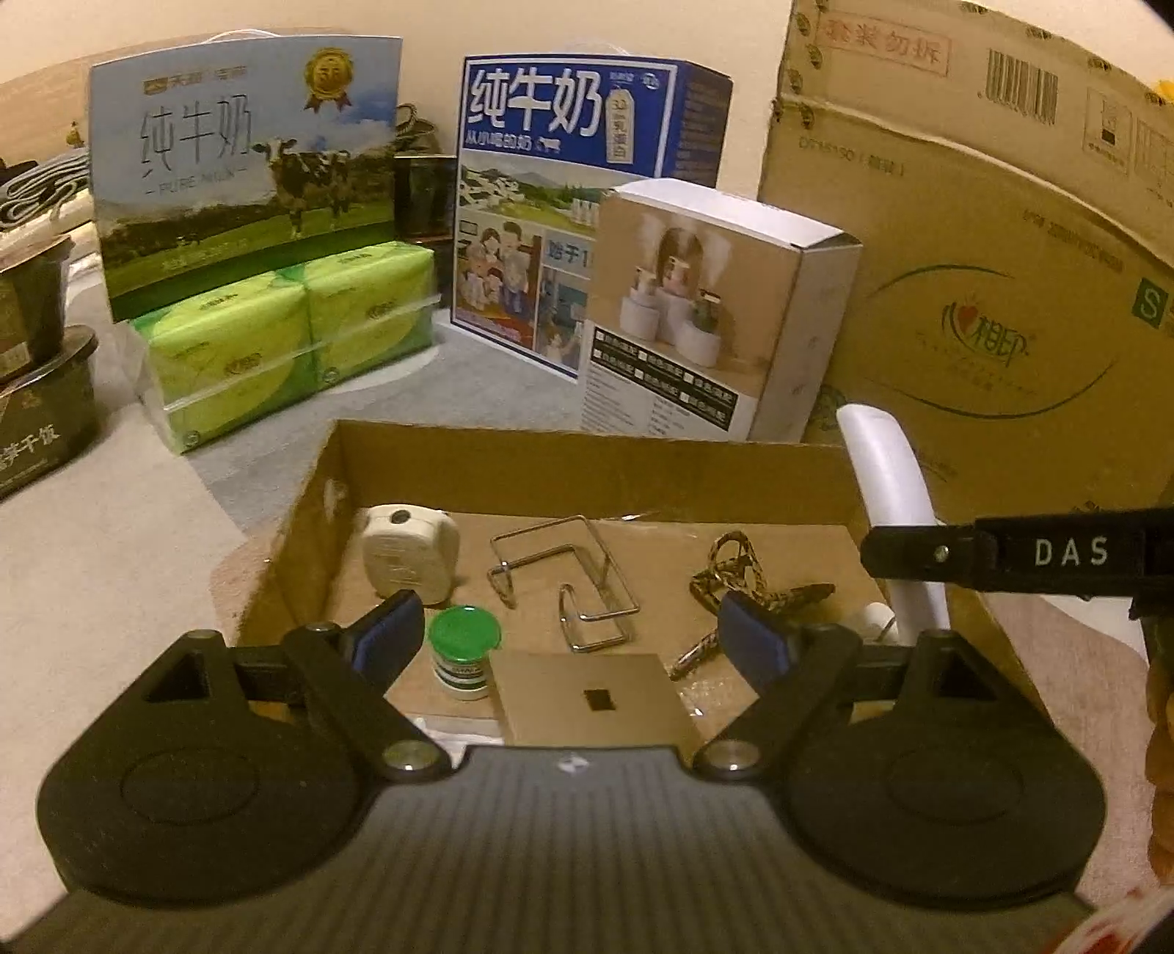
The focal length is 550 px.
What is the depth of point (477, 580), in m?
0.28
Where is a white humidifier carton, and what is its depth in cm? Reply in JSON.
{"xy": [726, 308], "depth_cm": 27.7}
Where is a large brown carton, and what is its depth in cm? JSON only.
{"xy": [990, 293], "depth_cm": 27.6}
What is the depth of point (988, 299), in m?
0.28
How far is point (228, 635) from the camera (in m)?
0.22
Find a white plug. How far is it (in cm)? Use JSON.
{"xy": [407, 550], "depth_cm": 23.6}
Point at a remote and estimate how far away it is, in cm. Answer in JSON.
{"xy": [888, 470], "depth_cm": 18.3}
